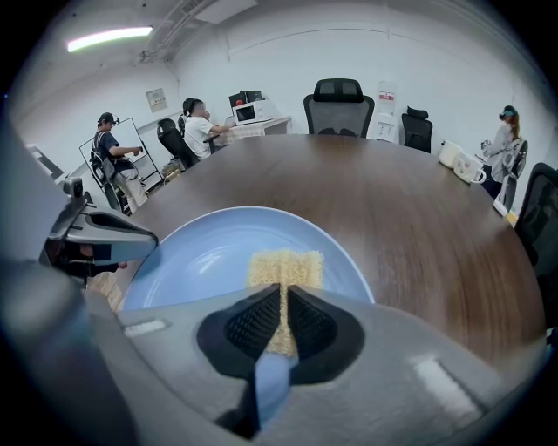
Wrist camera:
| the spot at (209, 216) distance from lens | 16.3 centimetres |
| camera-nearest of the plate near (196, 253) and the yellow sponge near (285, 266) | The yellow sponge |
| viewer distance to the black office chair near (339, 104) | 77.9 centimetres |
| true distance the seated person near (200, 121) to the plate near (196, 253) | 198.0 centimetres |
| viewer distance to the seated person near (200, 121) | 131.5 centimetres |
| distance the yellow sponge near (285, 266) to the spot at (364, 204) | 16.9 centimetres |
